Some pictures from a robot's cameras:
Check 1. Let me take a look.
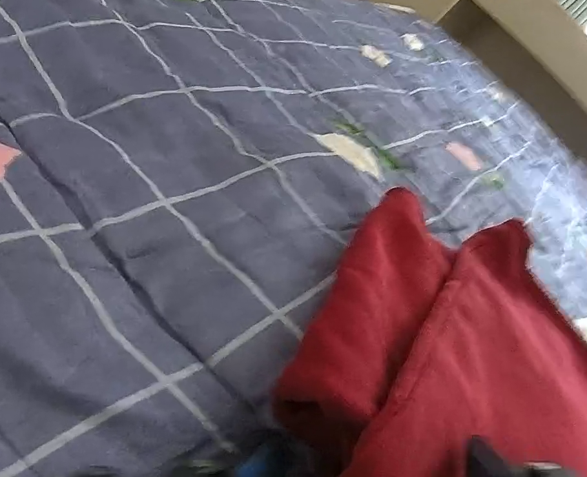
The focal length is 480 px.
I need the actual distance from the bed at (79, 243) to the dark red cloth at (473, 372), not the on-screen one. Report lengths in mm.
164
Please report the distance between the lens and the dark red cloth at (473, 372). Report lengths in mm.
187
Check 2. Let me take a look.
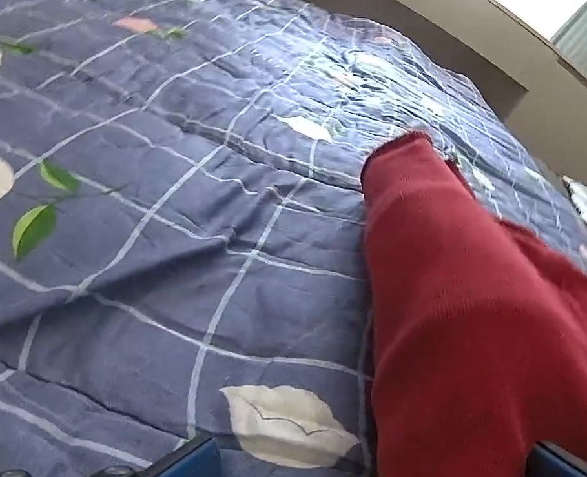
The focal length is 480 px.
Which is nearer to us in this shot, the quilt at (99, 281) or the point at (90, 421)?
point at (90, 421)
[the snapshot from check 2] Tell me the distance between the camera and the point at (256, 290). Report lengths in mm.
228
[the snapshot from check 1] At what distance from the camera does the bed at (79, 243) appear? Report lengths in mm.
157
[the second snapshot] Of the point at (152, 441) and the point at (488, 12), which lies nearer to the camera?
point at (152, 441)
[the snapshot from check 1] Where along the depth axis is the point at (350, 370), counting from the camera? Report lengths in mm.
151
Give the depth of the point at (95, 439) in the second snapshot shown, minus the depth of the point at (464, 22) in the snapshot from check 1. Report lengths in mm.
-1537
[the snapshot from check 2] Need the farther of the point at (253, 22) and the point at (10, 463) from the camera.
point at (253, 22)
